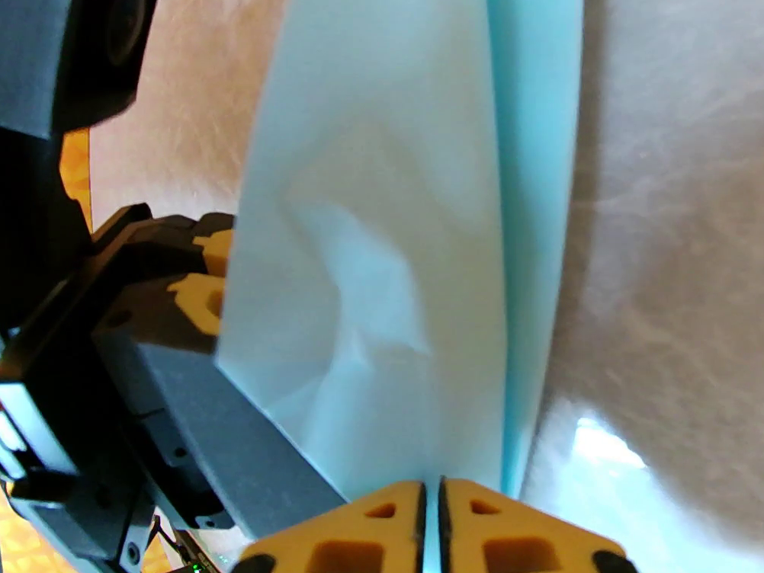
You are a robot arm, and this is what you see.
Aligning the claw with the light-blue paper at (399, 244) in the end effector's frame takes 6mm left and 42mm up.
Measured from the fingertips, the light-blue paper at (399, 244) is 46mm away.
